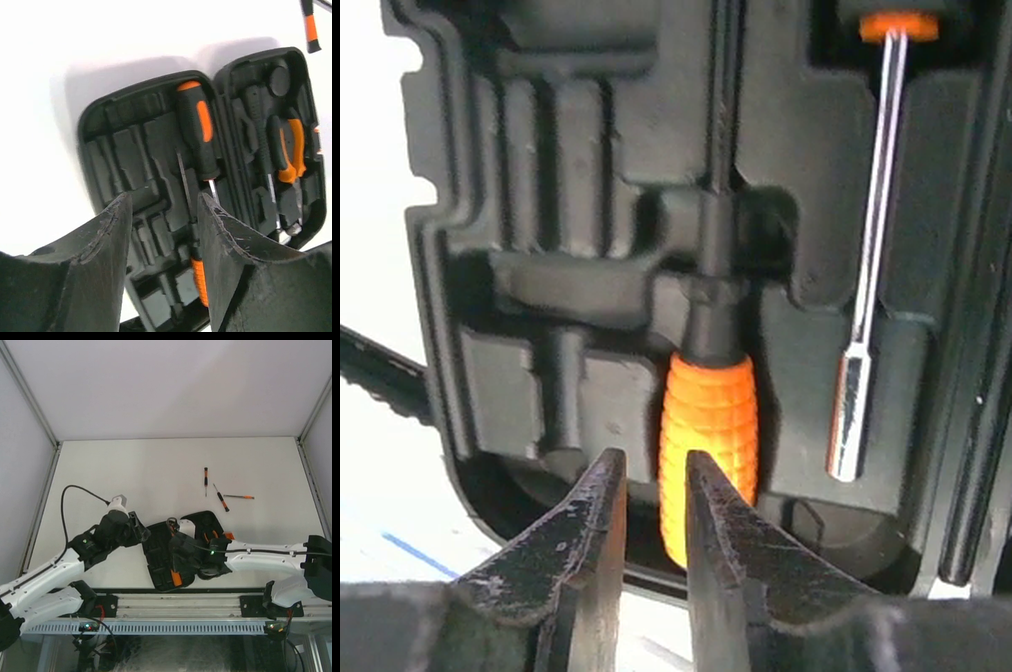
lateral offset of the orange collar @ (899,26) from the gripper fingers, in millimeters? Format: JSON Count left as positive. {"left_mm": -49}
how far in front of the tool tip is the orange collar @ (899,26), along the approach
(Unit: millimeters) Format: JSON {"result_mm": 55}
